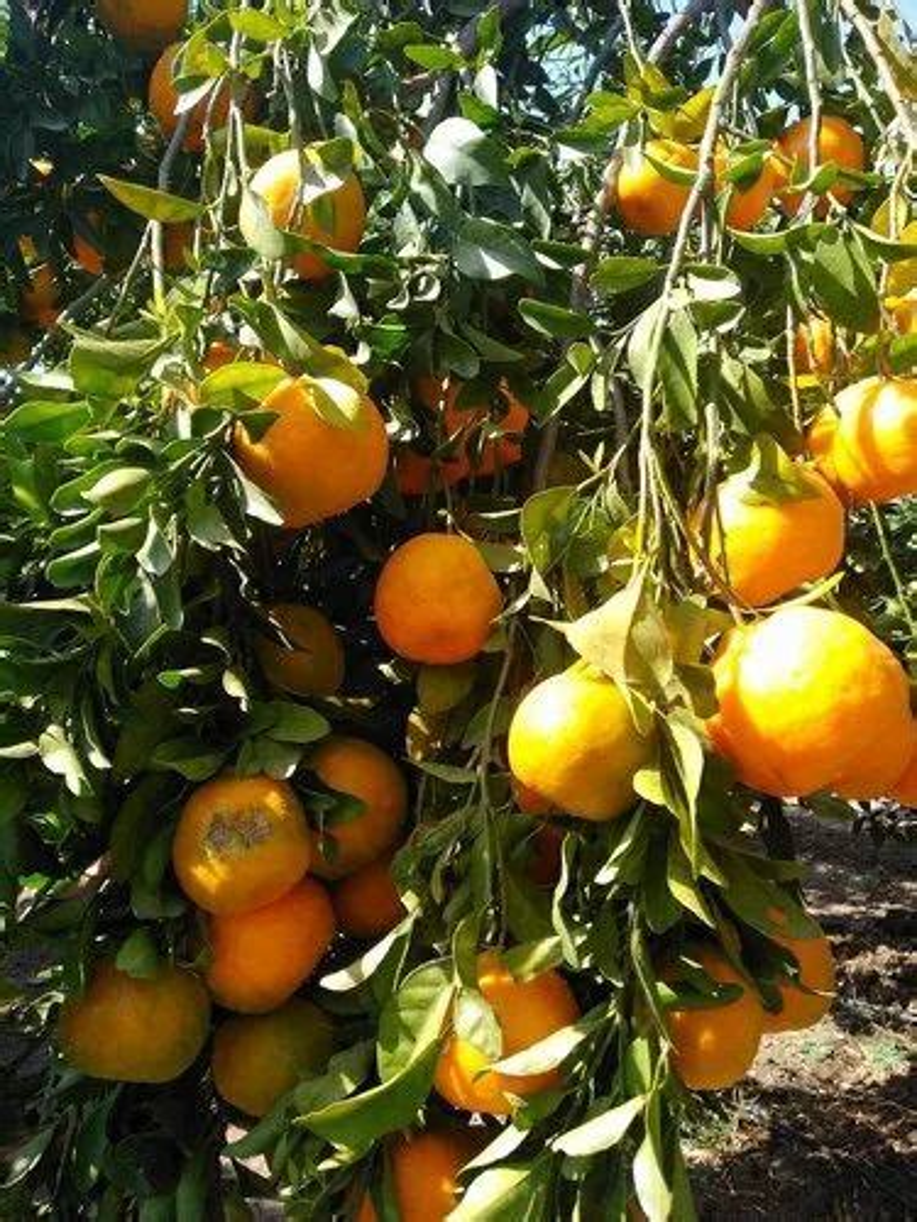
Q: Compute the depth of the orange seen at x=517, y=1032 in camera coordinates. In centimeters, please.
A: Approximately 88.7 centimeters
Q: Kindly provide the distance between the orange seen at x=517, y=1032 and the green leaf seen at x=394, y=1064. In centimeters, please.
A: Approximately 5.7 centimeters
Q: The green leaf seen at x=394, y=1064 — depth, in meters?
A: Approximately 0.872 meters
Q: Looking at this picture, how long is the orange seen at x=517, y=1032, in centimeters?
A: Approximately 7.2 centimeters
